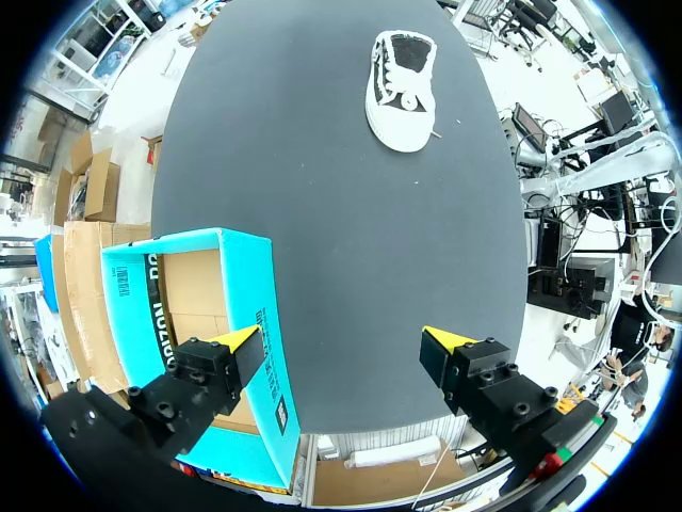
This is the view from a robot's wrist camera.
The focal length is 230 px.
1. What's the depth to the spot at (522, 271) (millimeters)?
323 mm.
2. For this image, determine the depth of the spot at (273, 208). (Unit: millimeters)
312 mm.
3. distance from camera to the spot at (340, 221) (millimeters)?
314 mm.
